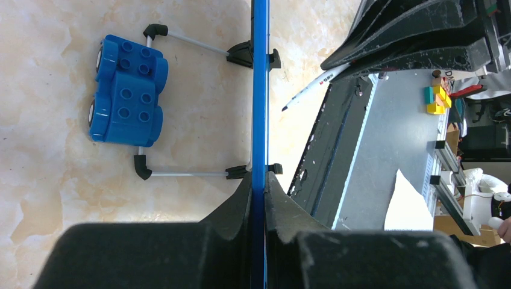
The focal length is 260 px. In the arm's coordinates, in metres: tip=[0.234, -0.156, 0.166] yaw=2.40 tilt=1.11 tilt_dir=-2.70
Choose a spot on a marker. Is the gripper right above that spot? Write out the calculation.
Marker: pixel (322, 80)
Going straight down, the gripper lands at: (169, 175)
Error right in the picture ~ 0.105 m
Error up in the picture ~ 0.094 m
Picture right, in the arm's axes = (cos(yaw), sin(yaw)) = (cos(2.40), sin(2.40)) = (-0.737, 0.675)
Picture up, in the arm's axes = (-sin(yaw), cos(yaw)) = (-0.675, -0.737)
Move = error right * picture right + error up * picture up = 0.105 * (-0.737, 0.675) + 0.094 * (-0.675, -0.737) = (-0.141, 0.002) m
New position = tip + move = (0.234, -0.156) + (-0.141, 0.002) = (0.093, -0.154) m
Distance to move = sqrt((-0.141)**2 + 0.002**2) = 0.141 m
Lined up (within 0.02 m)? 0.141 >= 0.02, so no
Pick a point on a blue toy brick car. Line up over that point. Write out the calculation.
Blue toy brick car: pixel (132, 64)
Going straight down, the gripper lands at: (169, 175)
Error right in the picture ~ -0.047 m
Error up in the picture ~ 0.099 m
Picture right, in the arm's axes = (cos(yaw), sin(yaw)) = (cos(2.40), sin(2.40)) = (-0.737, 0.675)
Picture up, in the arm's axes = (-sin(yaw), cos(yaw)) = (-0.675, -0.737)
Move = error right * picture right + error up * picture up = -0.047 * (-0.737, 0.675) + 0.099 * (-0.675, -0.737) = (-0.032, -0.105) m
New position = tip + move = (0.234, -0.156) + (-0.032, -0.105) = (0.202, -0.261) m
Distance to move = sqrt((-0.032)**2 + (-0.105)**2) = 0.110 m
Already lined up (within 0.02 m)? 0.110 >= 0.02, so no
